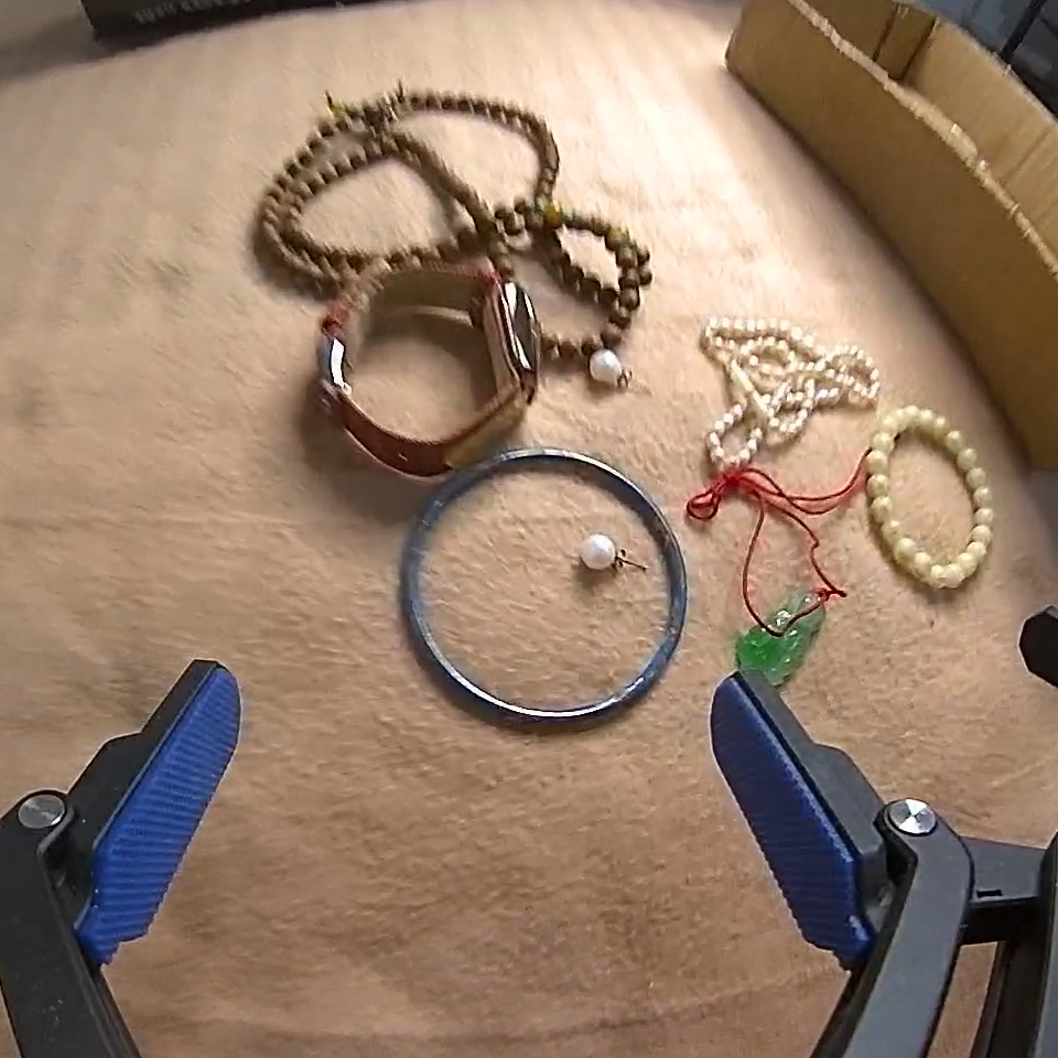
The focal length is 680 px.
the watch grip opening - 5.4 cm
